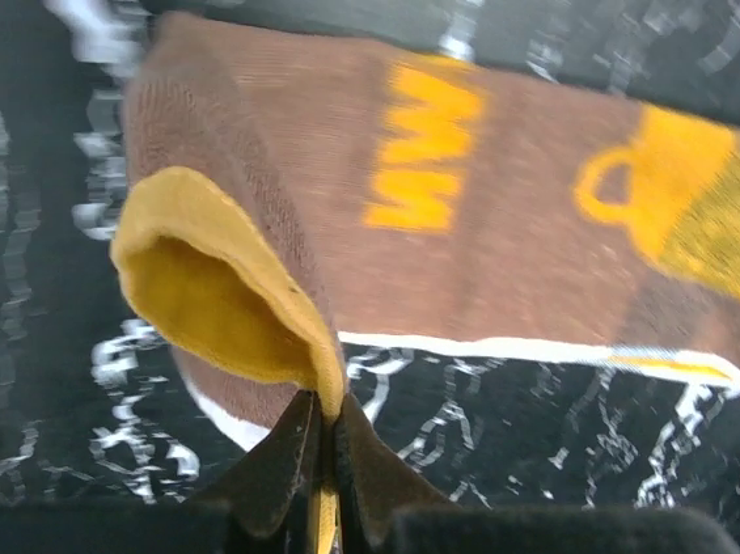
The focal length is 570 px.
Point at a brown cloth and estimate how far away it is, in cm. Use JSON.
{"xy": [506, 215], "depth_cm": 24.9}
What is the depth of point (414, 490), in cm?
8.1
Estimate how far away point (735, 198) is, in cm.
25.5
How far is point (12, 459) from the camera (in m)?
0.297
